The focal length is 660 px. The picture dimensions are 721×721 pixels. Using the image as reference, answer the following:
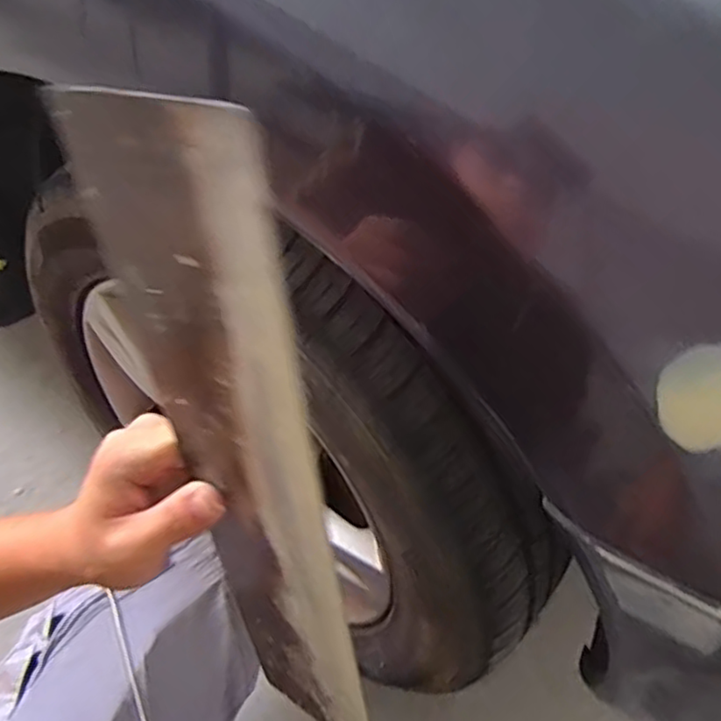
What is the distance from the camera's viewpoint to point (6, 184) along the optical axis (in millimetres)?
717

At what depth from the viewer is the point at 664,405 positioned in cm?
29.7

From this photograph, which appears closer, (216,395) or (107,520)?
(216,395)

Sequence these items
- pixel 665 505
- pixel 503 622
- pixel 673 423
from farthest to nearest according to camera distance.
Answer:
pixel 665 505, pixel 503 622, pixel 673 423

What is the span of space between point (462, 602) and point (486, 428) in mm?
149

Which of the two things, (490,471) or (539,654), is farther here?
(539,654)

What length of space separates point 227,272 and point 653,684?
1.360 ft

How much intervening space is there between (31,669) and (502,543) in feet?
1.336

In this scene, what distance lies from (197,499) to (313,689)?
155 mm

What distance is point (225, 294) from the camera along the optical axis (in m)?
0.204

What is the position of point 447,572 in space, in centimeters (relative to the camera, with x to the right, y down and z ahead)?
(6.5, 16.0, 50.4)

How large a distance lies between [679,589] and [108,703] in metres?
0.449

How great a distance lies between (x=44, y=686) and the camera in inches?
21.34

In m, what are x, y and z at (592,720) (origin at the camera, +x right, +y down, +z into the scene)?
(0.302, 0.468, 0.876)

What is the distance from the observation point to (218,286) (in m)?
0.203

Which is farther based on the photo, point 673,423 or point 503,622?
point 503,622

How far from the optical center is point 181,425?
277 mm

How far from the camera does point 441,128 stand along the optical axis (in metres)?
0.442

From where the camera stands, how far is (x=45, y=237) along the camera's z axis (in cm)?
62.6

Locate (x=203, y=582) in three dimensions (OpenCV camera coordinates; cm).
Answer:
(-15.6, 22.1, 65.4)

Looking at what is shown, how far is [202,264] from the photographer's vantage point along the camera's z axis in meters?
0.201

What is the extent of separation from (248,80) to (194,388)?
92.7 centimetres

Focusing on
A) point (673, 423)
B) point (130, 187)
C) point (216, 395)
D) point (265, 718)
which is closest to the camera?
point (130, 187)
